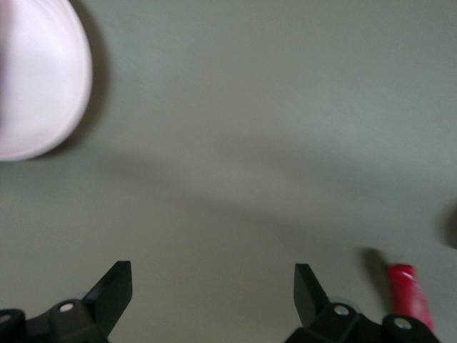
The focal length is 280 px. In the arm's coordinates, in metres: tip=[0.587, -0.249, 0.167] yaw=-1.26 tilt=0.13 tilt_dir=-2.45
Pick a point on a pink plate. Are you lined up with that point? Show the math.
Pink plate: at (45, 51)
Where the gripper would land: (215, 198)
Offset right in the image ~ -0.167 m
Offset up in the image ~ 0.162 m
Image right, in the arm's axes = (cos(yaw), sin(yaw)) = (cos(-1.26), sin(-1.26)) = (0.306, -0.952)
Image up, in the arm's axes = (-sin(yaw), cos(yaw)) = (0.952, 0.306)
Move = offset right * image right + offset up * image up = -0.167 * (0.306, -0.952) + 0.162 * (0.952, 0.306) = (0.103, 0.209) m
Goal = tip + move = (0.587, -0.249) + (0.103, 0.209) = (0.690, -0.040) m
Distance to move = sqrt(0.103**2 + 0.209**2) = 0.233 m
Lined up (within 0.02 m)? 0.233 >= 0.02, so no
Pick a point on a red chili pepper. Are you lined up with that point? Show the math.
Red chili pepper: at (410, 299)
Where the gripper would land: (215, 198)
Offset right in the image ~ 0.232 m
Offset up in the image ~ -0.126 m
Image right, in the arm's axes = (cos(yaw), sin(yaw)) = (cos(-1.26), sin(-1.26)) = (0.306, -0.952)
Image up, in the arm's axes = (-sin(yaw), cos(yaw)) = (0.952, 0.306)
Move = offset right * image right + offset up * image up = 0.232 * (0.306, -0.952) + (-0.126) * (0.952, 0.306) = (-0.049, -0.259) m
Goal = tip + move = (0.587, -0.249) + (-0.049, -0.259) = (0.538, -0.508) m
Distance to move = sqrt((-0.049)**2 + (-0.259)**2) = 0.264 m
Lined up (within 0.02 m)? 0.264 >= 0.02, so no
